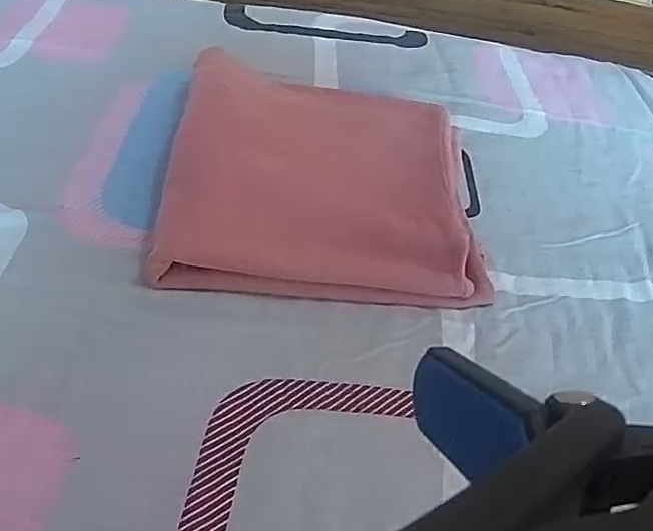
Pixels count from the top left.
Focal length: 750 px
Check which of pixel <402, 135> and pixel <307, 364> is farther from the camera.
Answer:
Pixel <402, 135> is further.
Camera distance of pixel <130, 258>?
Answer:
55.7 centimeters from the camera.
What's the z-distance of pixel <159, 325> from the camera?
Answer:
Estimated at 51.4 centimeters.
